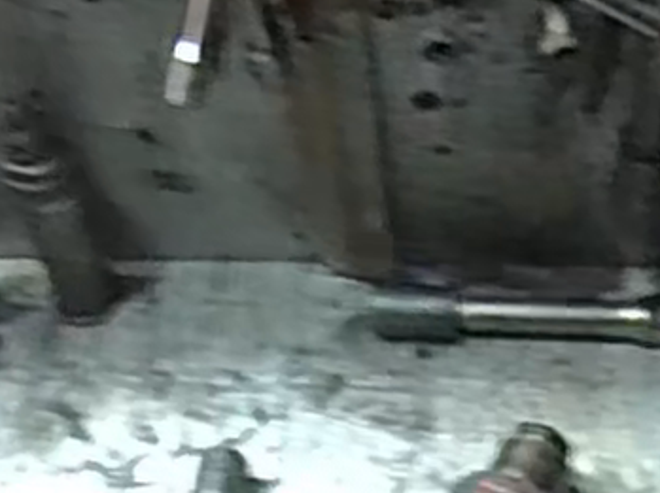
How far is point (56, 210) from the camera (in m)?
0.60
